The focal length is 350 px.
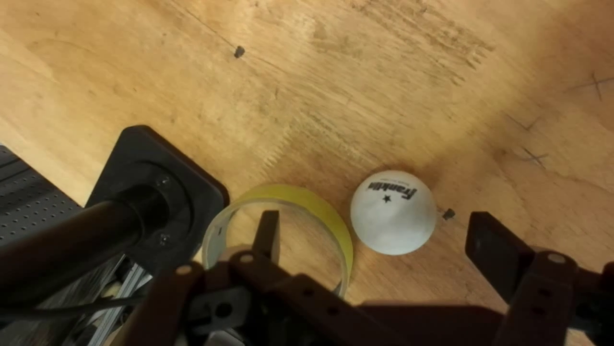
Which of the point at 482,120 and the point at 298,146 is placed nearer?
the point at 482,120

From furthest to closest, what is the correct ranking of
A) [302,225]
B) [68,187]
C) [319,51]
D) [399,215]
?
[68,187], [302,225], [319,51], [399,215]

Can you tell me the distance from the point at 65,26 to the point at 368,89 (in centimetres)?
17.9

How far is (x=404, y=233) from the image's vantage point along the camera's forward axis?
0.505 ft

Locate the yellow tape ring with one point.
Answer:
(331, 219)

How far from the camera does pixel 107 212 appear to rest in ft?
0.580

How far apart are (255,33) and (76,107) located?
126mm

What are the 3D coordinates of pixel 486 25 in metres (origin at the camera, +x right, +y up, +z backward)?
(0.079, 0.067, -0.157)

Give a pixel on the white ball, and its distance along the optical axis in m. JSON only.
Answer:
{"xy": [394, 213], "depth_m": 0.152}

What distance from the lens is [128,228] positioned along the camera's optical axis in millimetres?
181

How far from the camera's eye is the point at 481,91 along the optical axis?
16.5 cm

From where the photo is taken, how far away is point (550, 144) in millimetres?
164

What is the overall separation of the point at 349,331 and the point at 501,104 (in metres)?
0.137

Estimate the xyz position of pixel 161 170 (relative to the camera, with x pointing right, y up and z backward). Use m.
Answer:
(-0.085, 0.003, -0.203)

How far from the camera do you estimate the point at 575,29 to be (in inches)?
5.92

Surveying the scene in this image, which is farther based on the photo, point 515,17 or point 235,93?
point 235,93

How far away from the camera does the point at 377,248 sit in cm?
16.2

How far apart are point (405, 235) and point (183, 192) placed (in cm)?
12.6

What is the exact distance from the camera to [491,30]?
157mm
